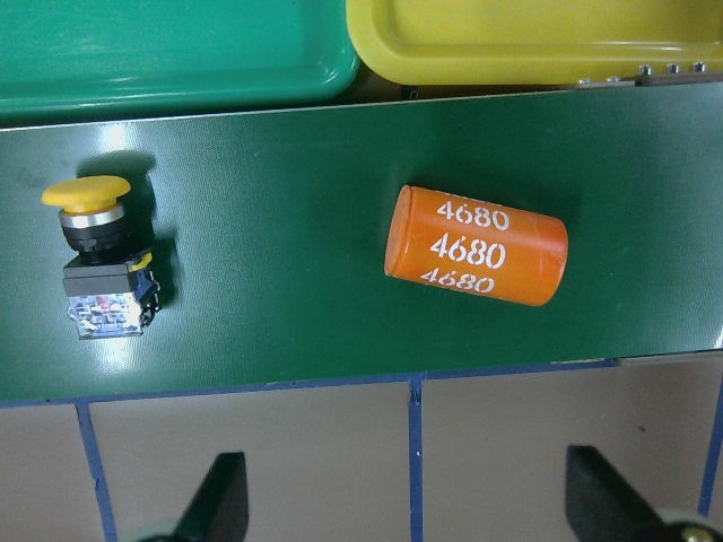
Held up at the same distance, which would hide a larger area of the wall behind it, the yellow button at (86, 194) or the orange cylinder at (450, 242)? The orange cylinder
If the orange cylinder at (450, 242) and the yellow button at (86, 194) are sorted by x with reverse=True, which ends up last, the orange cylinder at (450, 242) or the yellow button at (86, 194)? The yellow button
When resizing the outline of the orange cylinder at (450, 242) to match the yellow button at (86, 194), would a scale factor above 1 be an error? Yes
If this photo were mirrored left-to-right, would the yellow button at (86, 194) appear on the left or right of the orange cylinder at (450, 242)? Right
